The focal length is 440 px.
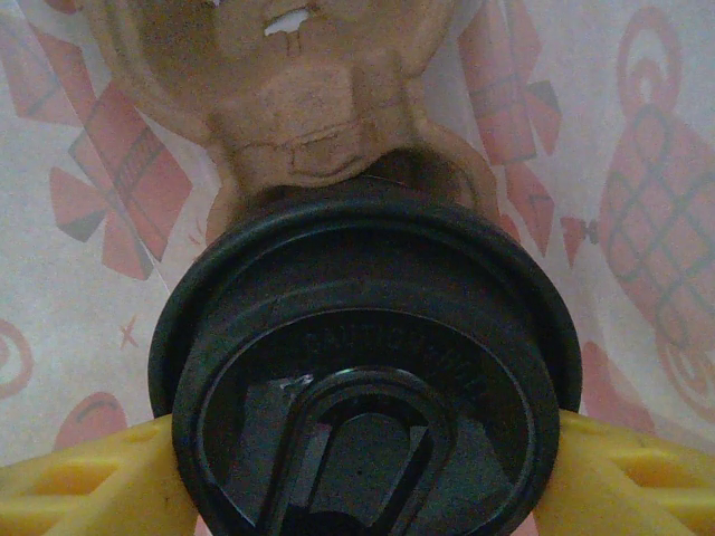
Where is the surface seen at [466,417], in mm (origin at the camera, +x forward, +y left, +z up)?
(74, -18, -25)

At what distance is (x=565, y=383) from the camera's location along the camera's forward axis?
0.09m

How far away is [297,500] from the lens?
80 mm

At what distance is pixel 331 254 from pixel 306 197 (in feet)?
0.05

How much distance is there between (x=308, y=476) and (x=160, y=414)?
1.43 inches

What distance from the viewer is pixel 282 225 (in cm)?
7.9

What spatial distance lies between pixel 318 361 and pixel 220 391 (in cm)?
1.8

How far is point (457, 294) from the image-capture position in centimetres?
7.0

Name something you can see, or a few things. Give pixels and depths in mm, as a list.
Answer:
- coffee (363, 370): 69 mm

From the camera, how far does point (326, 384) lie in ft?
0.23

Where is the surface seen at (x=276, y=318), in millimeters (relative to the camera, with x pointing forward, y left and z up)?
(67, 13, -8)

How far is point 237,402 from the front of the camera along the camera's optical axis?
0.07 m

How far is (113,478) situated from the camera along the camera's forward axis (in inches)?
2.55

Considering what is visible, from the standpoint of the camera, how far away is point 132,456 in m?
0.07

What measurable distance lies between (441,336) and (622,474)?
0.03 meters
